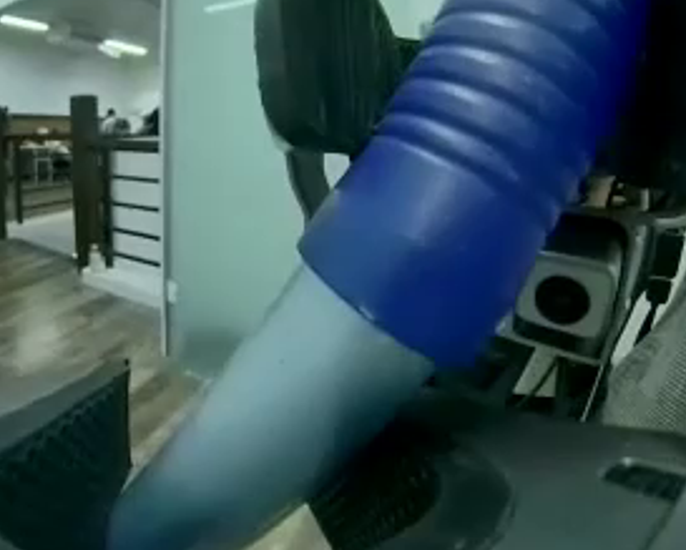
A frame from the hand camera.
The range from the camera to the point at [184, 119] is 1.32 m.
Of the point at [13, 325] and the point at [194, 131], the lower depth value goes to the point at [194, 131].
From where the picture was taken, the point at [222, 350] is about 1.63 m away.
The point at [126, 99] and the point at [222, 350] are 3.50 m apart.
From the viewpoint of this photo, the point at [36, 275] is 2.16 m away.
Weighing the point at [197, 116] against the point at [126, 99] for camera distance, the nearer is the point at [197, 116].
